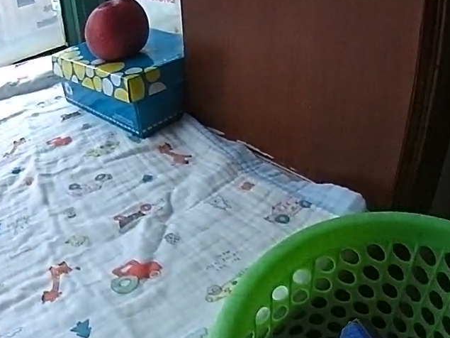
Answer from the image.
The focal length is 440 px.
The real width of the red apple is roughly 87 mm.
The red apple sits 535 mm from the camera.
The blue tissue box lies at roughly 520 mm from the camera.
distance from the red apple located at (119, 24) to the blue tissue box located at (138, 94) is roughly 105 mm
